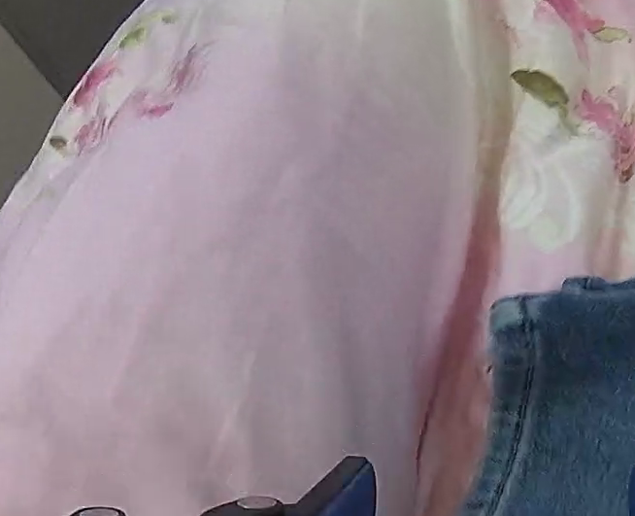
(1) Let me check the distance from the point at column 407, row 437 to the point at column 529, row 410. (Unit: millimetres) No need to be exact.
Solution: Approximately 50 mm
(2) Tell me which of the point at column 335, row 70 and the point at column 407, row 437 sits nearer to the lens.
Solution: The point at column 407, row 437
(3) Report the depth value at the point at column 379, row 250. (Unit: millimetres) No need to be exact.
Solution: Approximately 294 mm
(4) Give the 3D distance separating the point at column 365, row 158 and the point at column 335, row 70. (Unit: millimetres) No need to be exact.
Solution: Approximately 49 mm
